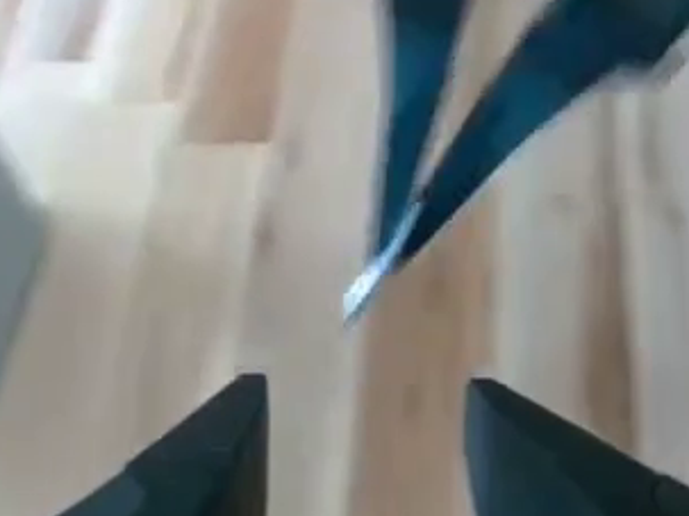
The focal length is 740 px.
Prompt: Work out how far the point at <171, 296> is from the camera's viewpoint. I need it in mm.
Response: 269 mm

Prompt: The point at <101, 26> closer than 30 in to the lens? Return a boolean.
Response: true

